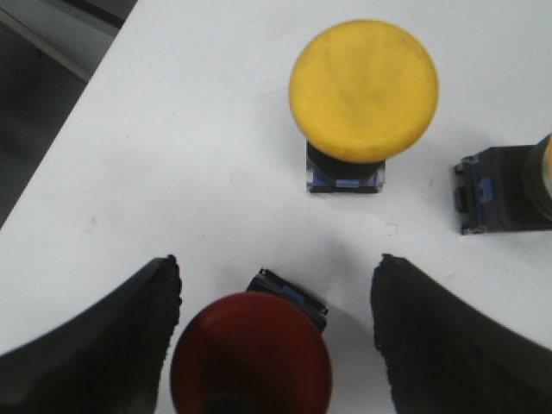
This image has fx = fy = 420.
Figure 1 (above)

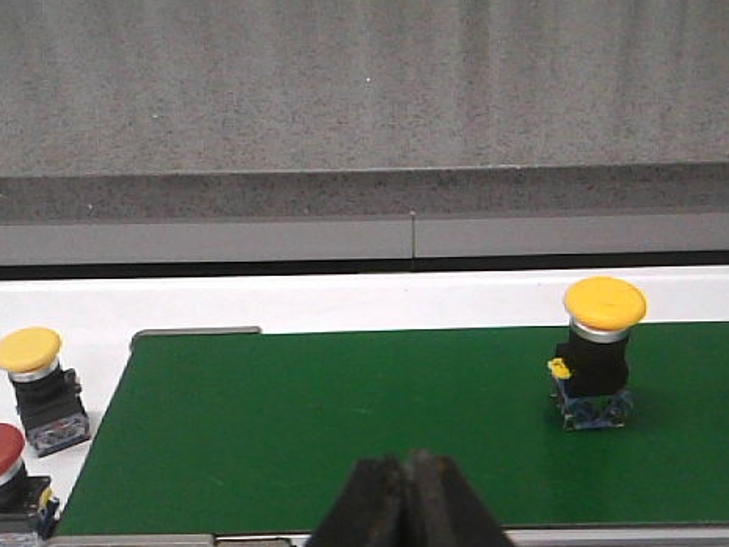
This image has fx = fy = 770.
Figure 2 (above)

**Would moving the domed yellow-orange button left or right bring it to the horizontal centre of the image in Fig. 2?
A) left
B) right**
A

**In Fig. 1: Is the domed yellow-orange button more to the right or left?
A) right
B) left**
A

